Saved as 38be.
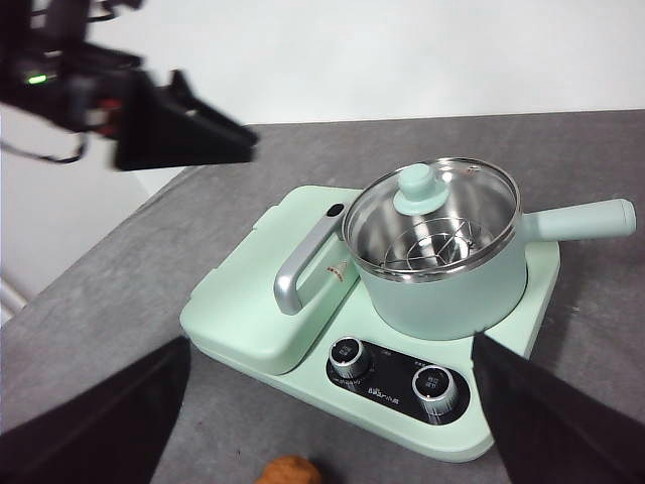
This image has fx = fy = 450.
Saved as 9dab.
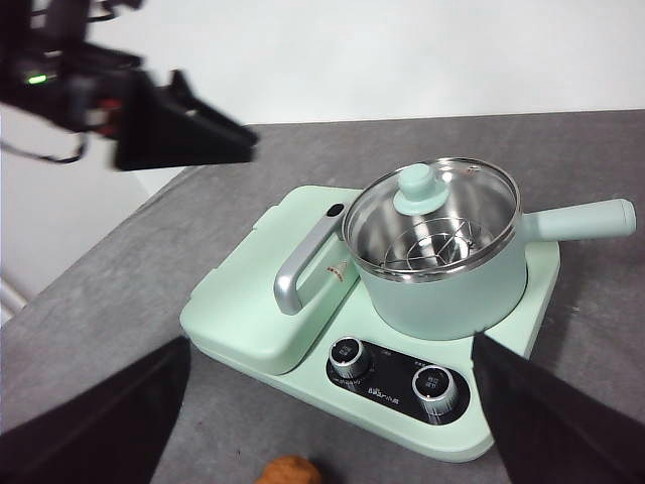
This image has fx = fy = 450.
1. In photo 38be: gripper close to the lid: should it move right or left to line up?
Right
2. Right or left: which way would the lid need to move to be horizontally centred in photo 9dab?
Left
